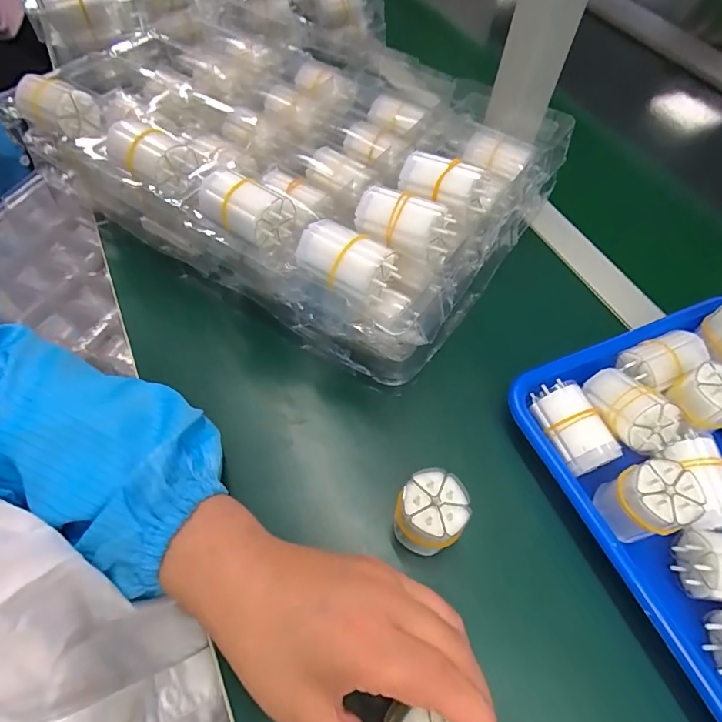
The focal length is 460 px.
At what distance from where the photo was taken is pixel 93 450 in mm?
254

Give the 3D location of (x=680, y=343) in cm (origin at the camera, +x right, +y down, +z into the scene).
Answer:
(24.6, -1.3, 35.3)

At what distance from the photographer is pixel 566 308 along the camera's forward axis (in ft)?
1.72

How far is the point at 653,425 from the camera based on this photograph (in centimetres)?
29.5

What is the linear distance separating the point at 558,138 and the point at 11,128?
0.46m

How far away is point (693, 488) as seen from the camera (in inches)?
10.47

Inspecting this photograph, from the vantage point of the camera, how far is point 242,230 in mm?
314

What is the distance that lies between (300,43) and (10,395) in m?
0.46

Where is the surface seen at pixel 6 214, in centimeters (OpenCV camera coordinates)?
(-54.4, -22.5, 70.4)

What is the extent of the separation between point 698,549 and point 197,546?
29.0 cm

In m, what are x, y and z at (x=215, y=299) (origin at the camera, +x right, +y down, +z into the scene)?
(-0.132, -0.055, 0.414)

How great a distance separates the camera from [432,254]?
0.31 metres

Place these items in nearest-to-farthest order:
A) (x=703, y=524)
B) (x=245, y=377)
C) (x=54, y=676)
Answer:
(x=54, y=676)
(x=703, y=524)
(x=245, y=377)

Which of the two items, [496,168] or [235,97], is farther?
[235,97]

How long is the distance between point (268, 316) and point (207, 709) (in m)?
0.28

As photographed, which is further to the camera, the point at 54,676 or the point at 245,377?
the point at 245,377

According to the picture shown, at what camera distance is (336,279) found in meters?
0.29

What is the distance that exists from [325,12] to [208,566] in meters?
0.66

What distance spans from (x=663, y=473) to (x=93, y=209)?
0.52m

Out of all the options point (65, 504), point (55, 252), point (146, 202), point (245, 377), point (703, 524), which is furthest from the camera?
point (55, 252)

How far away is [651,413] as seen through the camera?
29.3 cm

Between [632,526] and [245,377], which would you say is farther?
[245,377]

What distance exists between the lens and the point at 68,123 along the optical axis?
1.202ft
